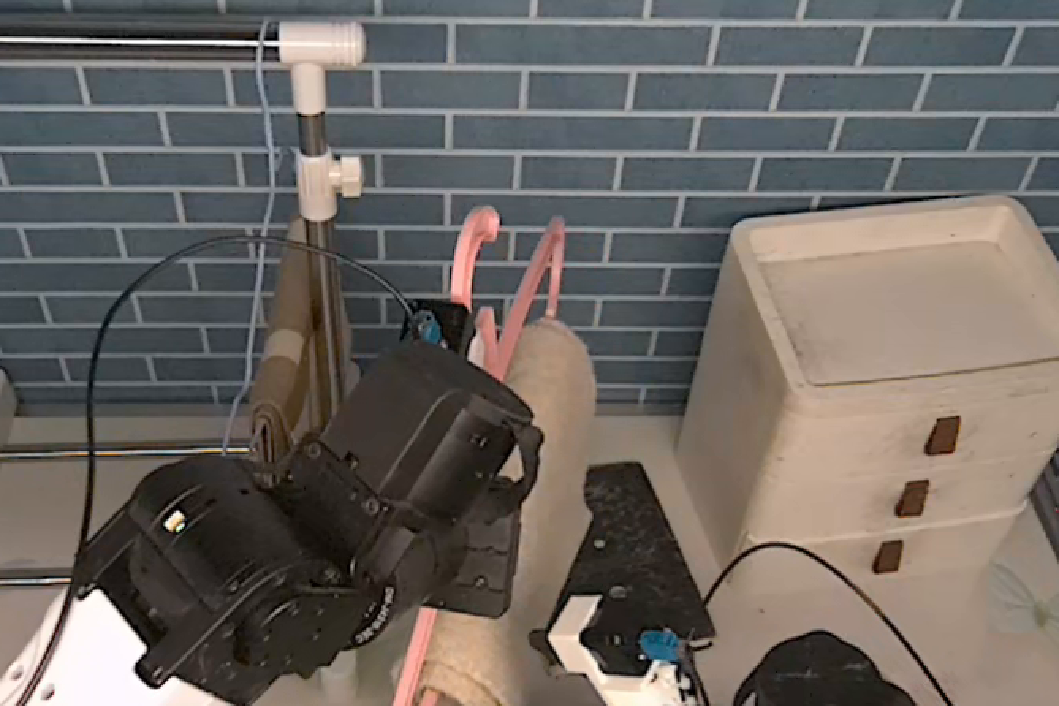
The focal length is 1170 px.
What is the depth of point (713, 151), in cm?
103.4
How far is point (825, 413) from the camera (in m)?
0.914
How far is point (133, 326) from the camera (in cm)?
118.3
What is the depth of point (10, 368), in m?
1.219
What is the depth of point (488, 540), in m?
0.558
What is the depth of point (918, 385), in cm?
91.4
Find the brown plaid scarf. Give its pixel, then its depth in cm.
(314, 341), 93.9 cm
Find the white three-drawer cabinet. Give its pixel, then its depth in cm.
(877, 394), 90.9 cm
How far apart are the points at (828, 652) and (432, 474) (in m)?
0.234
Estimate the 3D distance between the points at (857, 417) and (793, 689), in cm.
43.8
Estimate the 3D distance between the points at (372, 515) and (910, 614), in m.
0.799
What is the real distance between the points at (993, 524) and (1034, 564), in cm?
9.9
